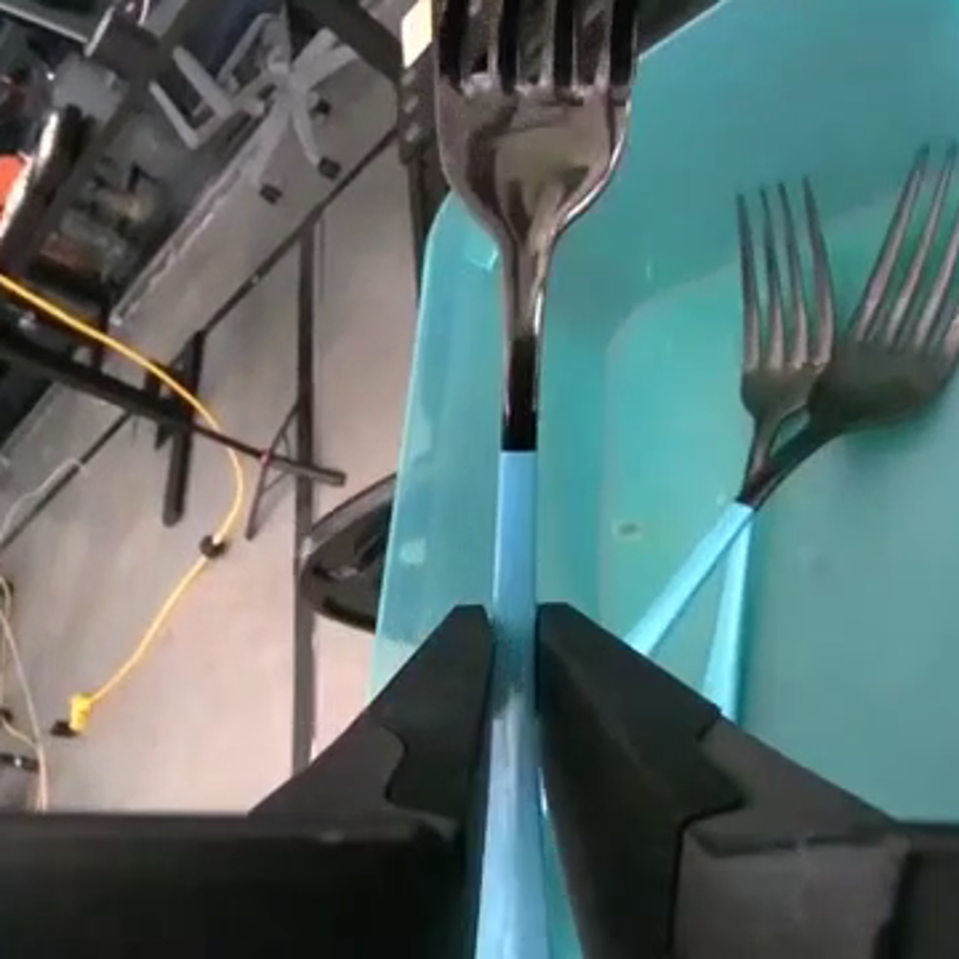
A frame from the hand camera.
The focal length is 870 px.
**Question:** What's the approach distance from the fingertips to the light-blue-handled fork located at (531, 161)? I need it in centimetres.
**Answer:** 1.2

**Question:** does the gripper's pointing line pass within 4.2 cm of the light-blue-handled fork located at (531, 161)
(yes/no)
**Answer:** no

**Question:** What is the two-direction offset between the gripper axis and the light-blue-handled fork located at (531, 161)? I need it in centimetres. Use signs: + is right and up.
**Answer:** 0.2, 5.7

